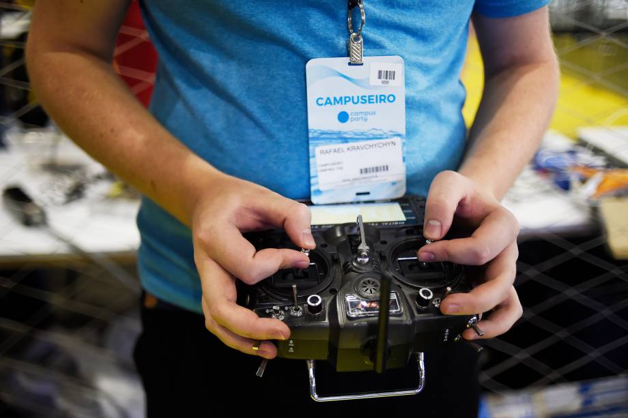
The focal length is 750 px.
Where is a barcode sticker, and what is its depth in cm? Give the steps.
Pixel: (360, 163)
Endpoints: (317, 169), (403, 157)
Size in the image = √((403 − 317)² + (169 − 157)²) = 87 px
Real size ≈ 7.7 cm
Distance = focal length × real size / size in the image = 750 × 7.7 / 87 = 66.4 cm
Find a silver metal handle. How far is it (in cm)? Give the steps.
Pixel: (370, 395)
Endpoints: (310, 391), (424, 380)
Size in the image = √((424 − 310)² + (391 − 380)²) = 115 px
Real size ≈ 8.8 cm
Distance = focal length × real size / size in the image = 750 × 8.8 / 115 = 57.4 cm
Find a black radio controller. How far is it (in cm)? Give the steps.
Pixel: (362, 292)
Endpoints: (243, 299), (470, 288)
Size in the image = √((470 − 243)² + (299 − 288)²) = 227 px
Real size ≈ 17.3 cm
Distance = focal length × real size / size in the image = 750 × 17.3 / 227 = 57.2 cm
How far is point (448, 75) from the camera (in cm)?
68.5
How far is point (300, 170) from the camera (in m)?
0.650
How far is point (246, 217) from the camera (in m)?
0.570
